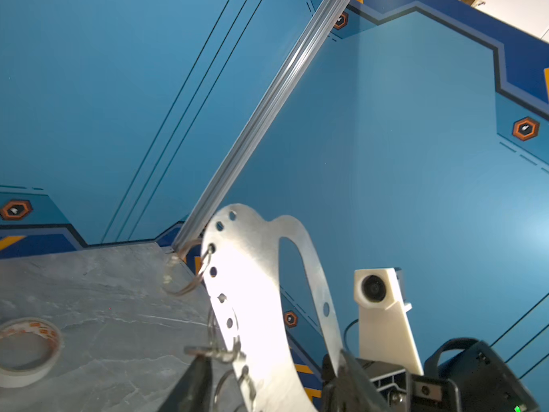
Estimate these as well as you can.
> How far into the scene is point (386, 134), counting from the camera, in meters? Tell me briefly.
Approximately 0.666 m.
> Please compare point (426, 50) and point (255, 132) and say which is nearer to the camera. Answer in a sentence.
Point (426, 50) is the nearer one.
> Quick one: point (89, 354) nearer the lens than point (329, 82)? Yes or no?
yes
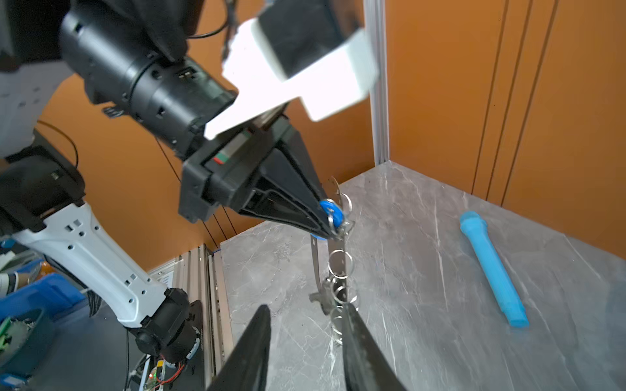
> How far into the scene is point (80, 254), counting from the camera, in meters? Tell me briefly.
Approximately 0.300 m.
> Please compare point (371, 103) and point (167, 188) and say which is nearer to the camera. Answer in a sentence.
Point (167, 188) is the nearer one.
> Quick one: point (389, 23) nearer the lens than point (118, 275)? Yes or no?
no
